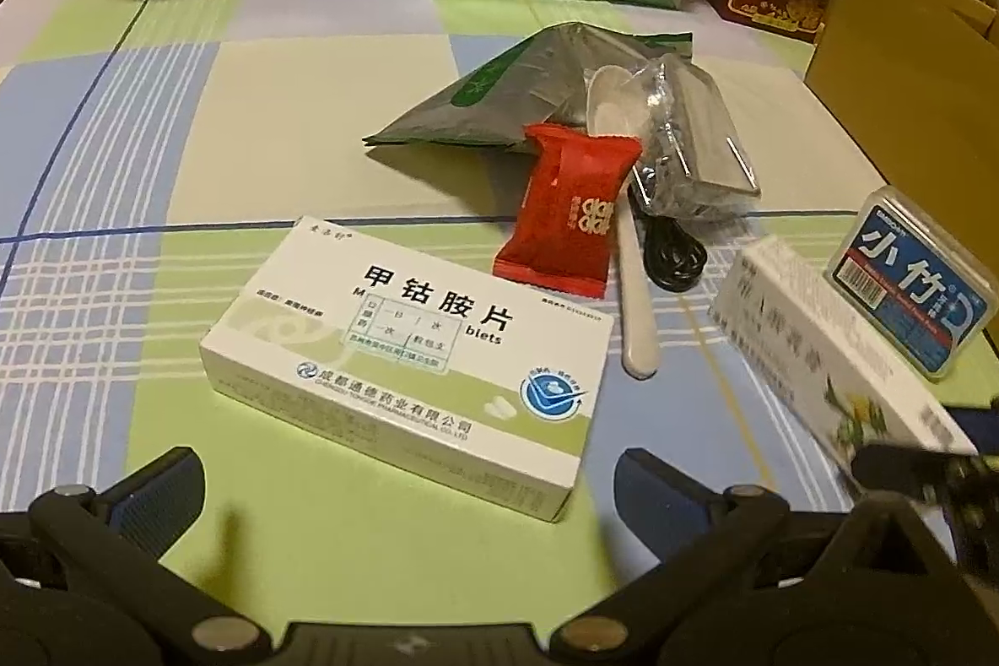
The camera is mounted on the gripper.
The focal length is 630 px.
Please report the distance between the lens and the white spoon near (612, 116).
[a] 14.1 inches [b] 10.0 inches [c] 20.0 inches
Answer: [b] 10.0 inches
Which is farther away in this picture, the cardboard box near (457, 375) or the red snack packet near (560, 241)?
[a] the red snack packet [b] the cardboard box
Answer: [a] the red snack packet
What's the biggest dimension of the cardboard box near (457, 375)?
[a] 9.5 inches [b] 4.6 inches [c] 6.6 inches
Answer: [b] 4.6 inches
